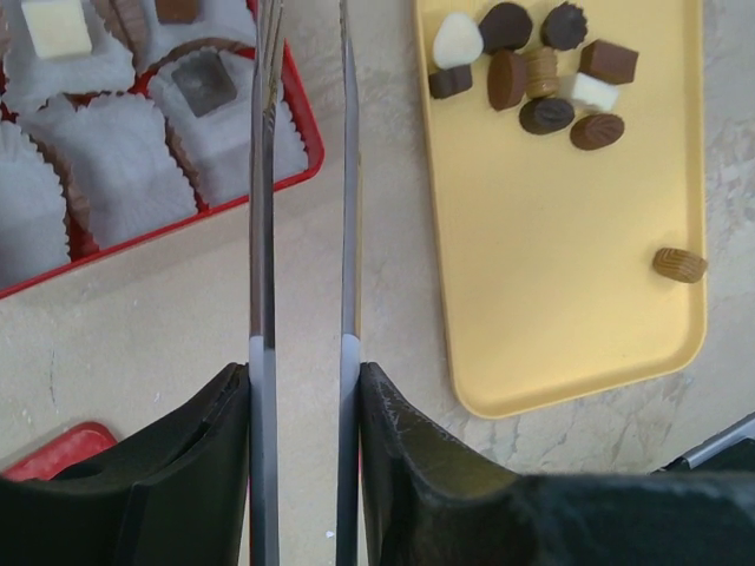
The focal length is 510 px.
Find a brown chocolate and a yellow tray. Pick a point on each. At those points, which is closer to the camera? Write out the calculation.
Brown chocolate: pixel (608, 61), depth ≈ 33.8 cm
Yellow tray: pixel (570, 324), depth ≈ 37.7 cm
Compare the depths: 33.8 < 37.7
Closer: brown chocolate
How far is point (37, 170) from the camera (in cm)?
26.6
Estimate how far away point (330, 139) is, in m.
0.316
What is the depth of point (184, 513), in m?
0.072
